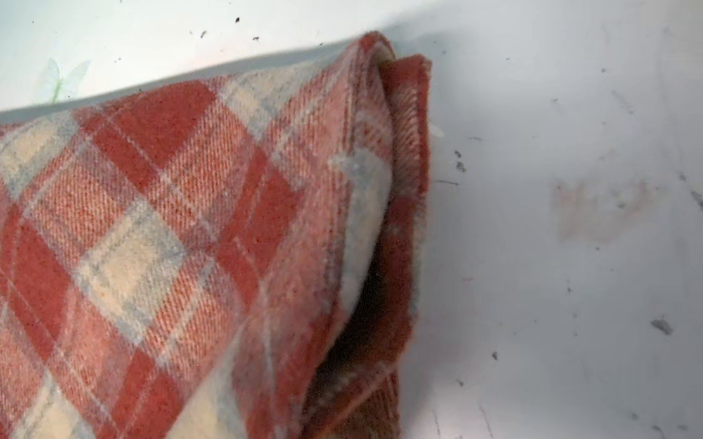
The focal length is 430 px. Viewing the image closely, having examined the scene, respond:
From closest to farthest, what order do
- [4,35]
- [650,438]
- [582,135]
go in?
[650,438] < [582,135] < [4,35]

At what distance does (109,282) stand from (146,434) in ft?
0.210

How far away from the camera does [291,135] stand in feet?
0.572

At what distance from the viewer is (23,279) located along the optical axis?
185 mm

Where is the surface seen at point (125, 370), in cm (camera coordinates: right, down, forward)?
(-9.9, 6.2, 17.0)

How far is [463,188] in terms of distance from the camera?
0.176 m

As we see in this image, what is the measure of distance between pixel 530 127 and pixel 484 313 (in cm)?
6.8

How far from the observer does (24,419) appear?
0.178 m

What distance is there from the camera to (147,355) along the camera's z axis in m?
0.168

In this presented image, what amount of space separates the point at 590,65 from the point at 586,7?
23 millimetres

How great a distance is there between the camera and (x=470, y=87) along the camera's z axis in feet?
0.613

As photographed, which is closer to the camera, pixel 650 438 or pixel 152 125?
pixel 650 438

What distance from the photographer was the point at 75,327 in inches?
7.03

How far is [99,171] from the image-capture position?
18.7 cm

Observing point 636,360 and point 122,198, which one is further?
point 122,198

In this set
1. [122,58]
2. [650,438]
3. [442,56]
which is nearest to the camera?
[650,438]

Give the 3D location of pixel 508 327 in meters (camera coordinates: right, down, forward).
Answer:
(0.051, 0.035, 0.159)

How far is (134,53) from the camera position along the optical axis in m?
0.238

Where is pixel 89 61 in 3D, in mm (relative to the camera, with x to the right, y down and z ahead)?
(-166, -94, 246)

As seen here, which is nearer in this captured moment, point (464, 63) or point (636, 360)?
point (636, 360)

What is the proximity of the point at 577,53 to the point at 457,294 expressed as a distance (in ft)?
0.315

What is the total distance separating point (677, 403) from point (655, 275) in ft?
0.117

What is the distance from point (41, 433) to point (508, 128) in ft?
0.786
